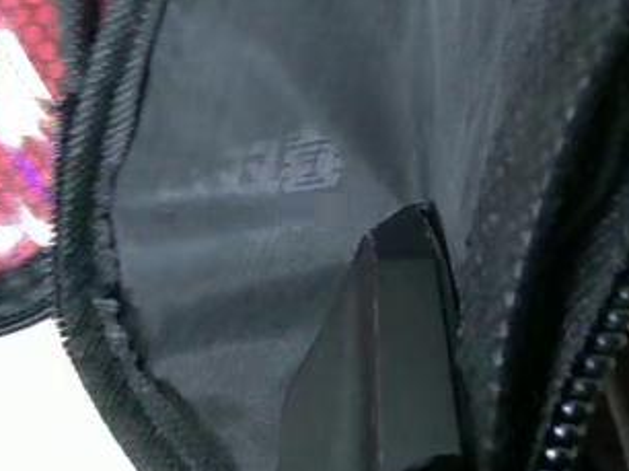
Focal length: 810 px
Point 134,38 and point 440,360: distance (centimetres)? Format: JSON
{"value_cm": 8.8}
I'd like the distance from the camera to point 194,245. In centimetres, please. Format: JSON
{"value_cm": 12.6}
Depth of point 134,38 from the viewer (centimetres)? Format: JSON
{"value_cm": 13.3}
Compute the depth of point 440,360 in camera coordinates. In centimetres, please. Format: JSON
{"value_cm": 6.7}
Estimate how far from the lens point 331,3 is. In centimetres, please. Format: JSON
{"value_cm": 11.7}
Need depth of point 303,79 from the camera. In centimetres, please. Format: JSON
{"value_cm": 11.9}
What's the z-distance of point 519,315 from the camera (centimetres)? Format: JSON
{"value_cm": 6.1}
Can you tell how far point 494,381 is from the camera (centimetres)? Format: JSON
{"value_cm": 6.2}
